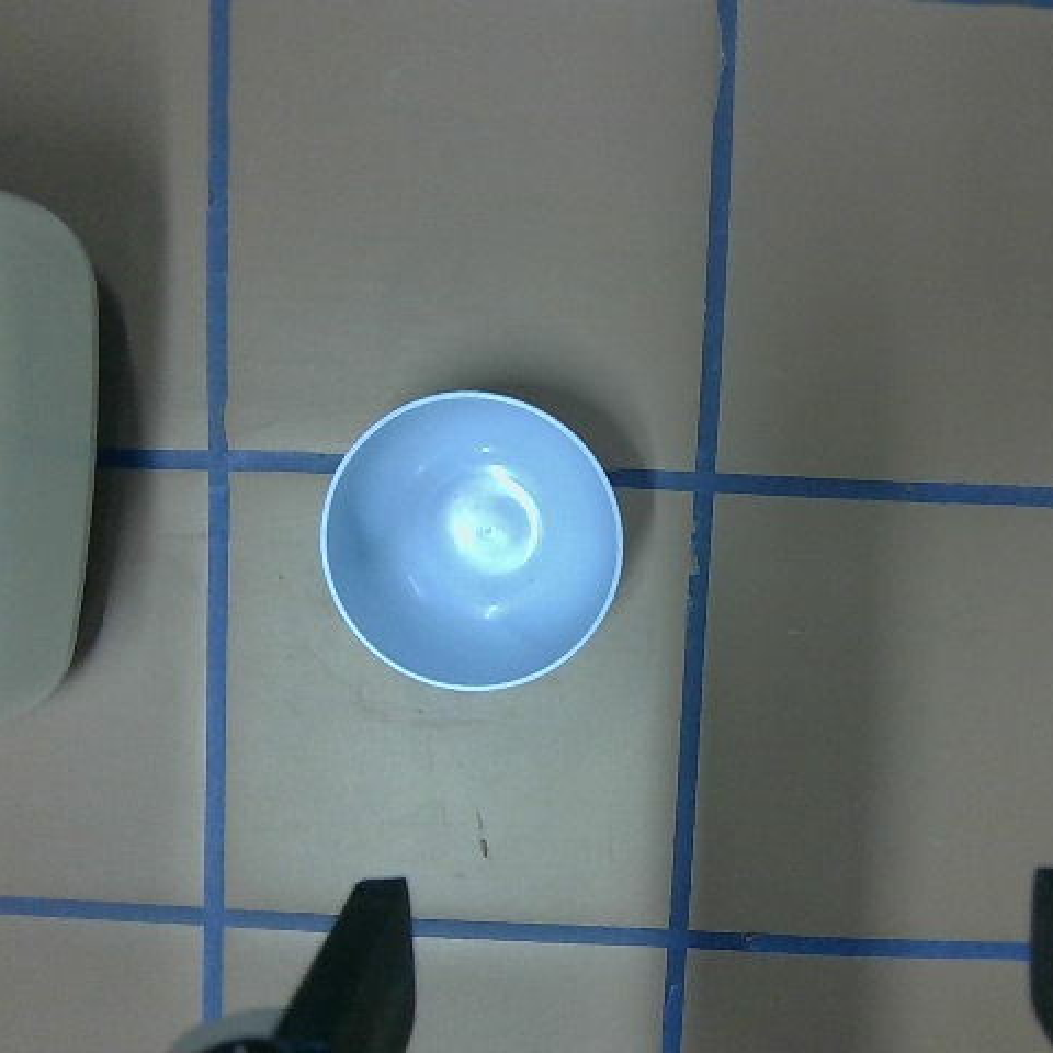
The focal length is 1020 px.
Input: Ignore everything else; how wide is the blue bowl? Measure in cm.
Output: 13.4
